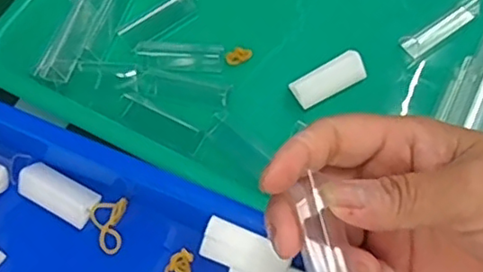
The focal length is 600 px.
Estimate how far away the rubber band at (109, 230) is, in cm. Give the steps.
Endpoints: (120, 198), (112, 255)
Real span ≈ 3.3 cm
Span in the image = sqrt((120 - 112)^2 + (255 - 198)^2) = 58 px
Depth = focal length * real span / span in the image = 600 * 3.3 / 58 = 34.1 cm
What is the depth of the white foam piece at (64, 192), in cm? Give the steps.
Endpoints: (19, 171), (90, 214)
Real span ≈ 4.7 cm
Span in the image = sqrt((90 - 19)^2 + (214 - 171)^2) = 83 px
Depth = focal length * real span / span in the image = 600 * 4.7 / 83 = 34.0 cm
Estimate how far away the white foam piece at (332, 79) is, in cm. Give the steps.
Endpoints: (296, 99), (363, 60)
Real span ≈ 4.8 cm
Span in the image = sqrt((363 - 296)^2 + (99 - 60)^2) = 78 px
Depth = focal length * real span / span in the image = 600 * 4.8 / 78 = 36.9 cm
